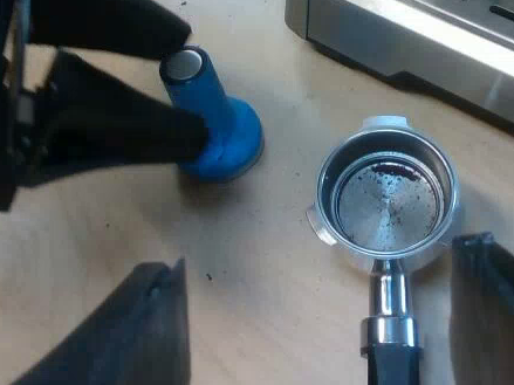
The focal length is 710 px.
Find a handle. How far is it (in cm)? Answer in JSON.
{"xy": [392, 362], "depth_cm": 28.4}
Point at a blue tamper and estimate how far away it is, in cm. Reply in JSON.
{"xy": [234, 148], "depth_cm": 37.3}
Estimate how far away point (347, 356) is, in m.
0.32
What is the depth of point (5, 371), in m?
0.34
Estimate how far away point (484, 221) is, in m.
0.35
